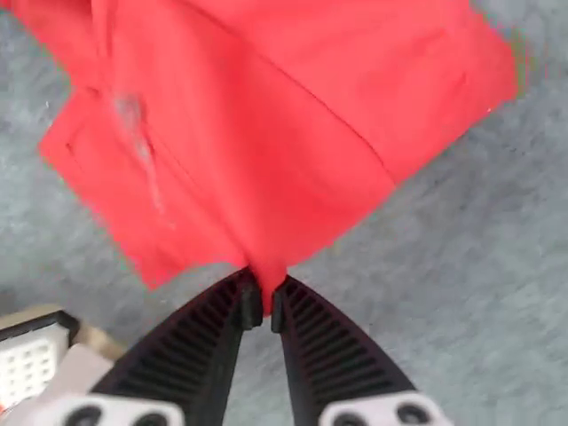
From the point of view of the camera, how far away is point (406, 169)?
8.69 inches

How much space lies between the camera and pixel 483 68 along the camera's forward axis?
8.31 inches

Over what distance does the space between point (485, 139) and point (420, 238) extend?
70mm

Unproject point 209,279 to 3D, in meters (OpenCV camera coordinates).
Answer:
(-0.053, 0.041, 0.253)

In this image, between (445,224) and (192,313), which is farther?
(445,224)

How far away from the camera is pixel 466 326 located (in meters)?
0.283

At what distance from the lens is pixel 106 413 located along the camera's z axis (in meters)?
0.069

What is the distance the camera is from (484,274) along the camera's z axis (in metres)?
0.269

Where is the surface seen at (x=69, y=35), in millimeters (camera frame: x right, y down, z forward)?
(-106, -85, 190)

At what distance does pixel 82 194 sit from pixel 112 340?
100 mm

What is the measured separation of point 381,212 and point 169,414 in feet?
0.637

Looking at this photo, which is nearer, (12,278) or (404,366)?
(12,278)

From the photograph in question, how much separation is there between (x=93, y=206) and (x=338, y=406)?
198 mm

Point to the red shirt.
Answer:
[266,133]

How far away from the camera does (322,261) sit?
0.838 feet

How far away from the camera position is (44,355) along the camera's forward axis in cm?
24.5

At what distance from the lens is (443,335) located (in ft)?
0.932

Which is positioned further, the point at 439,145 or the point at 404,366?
the point at 404,366
